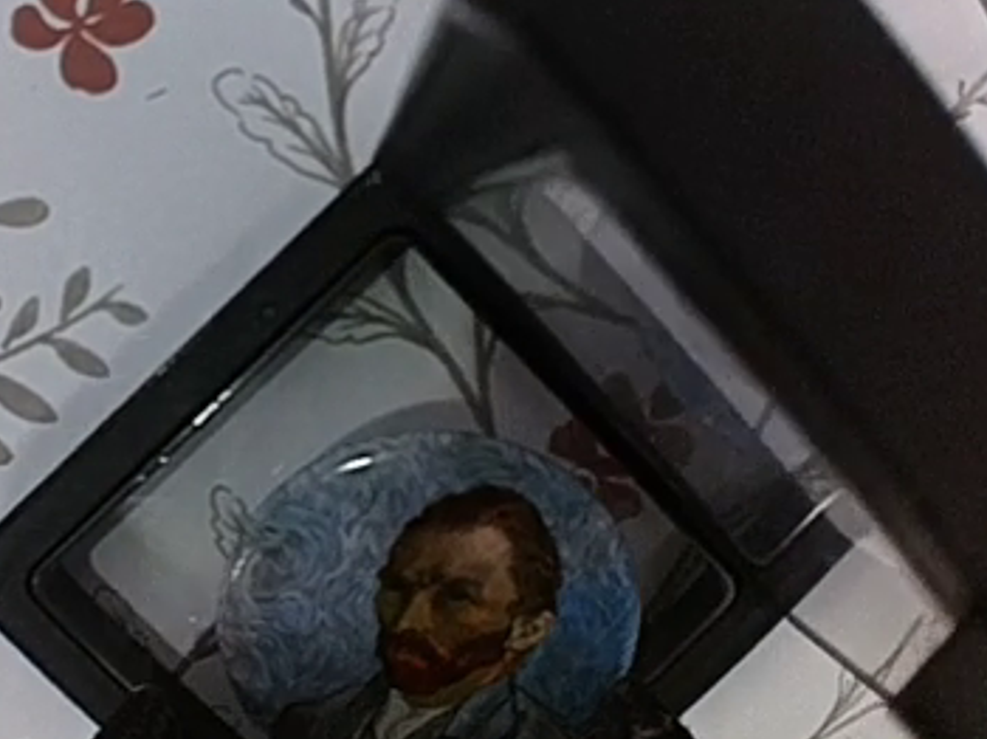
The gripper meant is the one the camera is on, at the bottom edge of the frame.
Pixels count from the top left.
Must the jaws be moved left so they line up with the clothing near <497, 734>?
no
